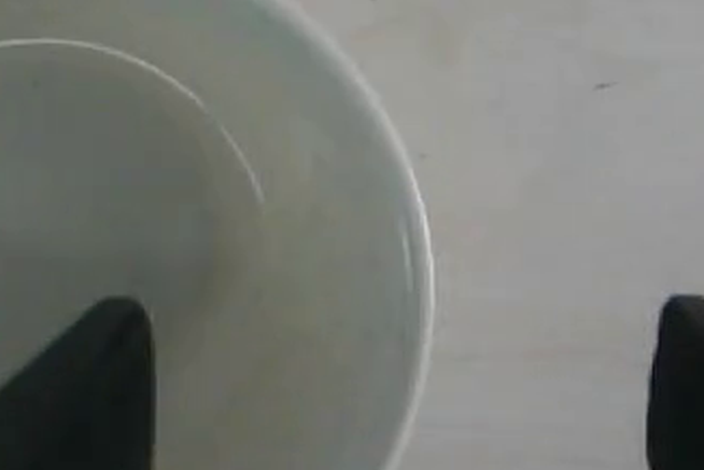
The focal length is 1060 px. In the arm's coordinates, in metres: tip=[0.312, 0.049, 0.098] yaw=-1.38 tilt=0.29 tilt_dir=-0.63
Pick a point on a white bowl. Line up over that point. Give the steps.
White bowl: pixel (11, 117)
Where the gripper would land: (305, 172)
Error right in the picture ≈ -0.055 m
Error up in the picture ≈ 0.011 m
Picture right, in the arm's axes = (cos(yaw), sin(yaw)) = (cos(-1.38), sin(-1.38)) = (0.190, -0.982)
Picture up, in the arm's axes = (-sin(yaw), cos(yaw)) = (0.982, 0.190)
Move = error right × picture right + error up × picture up = -0.055 × (0.190, -0.982) + 0.011 × (0.982, 0.190) = (0.000, 0.056) m
New position = tip + move = (0.312, 0.049) + (0.000, 0.056) = (0.312, 0.105) m
Distance to move = √(0.000² + 0.056²) = 0.056 m
Lined up to begin with (within 0.02 m)? 0.056 ≥ 0.02, so no
